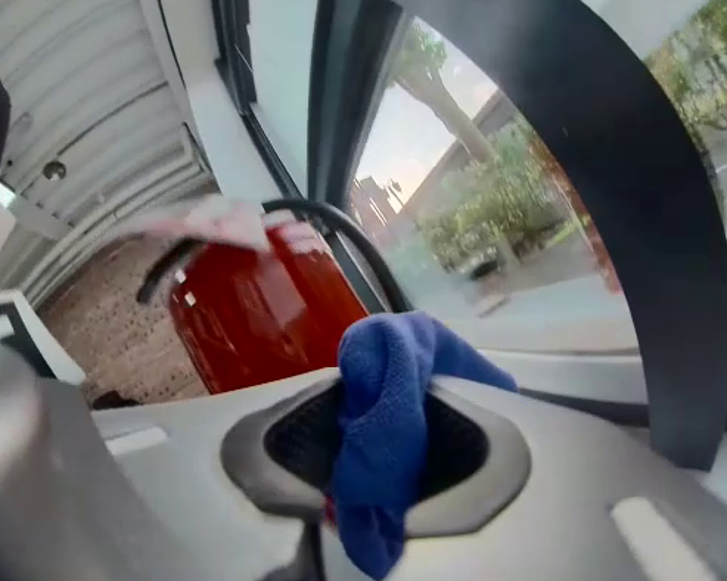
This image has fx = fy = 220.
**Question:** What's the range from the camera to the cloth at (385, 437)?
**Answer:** 7.3 cm

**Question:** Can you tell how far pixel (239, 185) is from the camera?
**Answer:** 90.8 cm

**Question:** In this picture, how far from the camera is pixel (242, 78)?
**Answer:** 68.4 cm

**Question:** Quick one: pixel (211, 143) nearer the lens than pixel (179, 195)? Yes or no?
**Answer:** yes

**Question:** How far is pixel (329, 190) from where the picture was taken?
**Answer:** 61.1 cm

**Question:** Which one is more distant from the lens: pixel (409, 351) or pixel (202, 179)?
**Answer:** pixel (202, 179)

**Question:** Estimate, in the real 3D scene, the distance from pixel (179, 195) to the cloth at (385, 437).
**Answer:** 272.6 cm

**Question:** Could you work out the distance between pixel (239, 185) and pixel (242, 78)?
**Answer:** 50.9 cm

